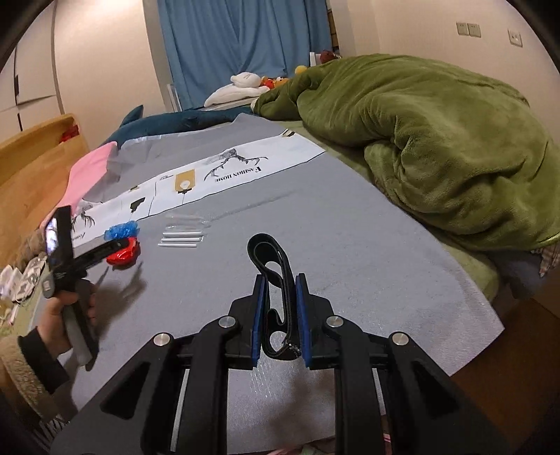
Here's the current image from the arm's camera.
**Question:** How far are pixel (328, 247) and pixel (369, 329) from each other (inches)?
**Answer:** Roughly 5 in.

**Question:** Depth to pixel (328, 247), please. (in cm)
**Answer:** Roughly 27 cm.

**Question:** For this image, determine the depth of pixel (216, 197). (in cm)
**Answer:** Roughly 46 cm.

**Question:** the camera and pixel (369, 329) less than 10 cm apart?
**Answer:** No.

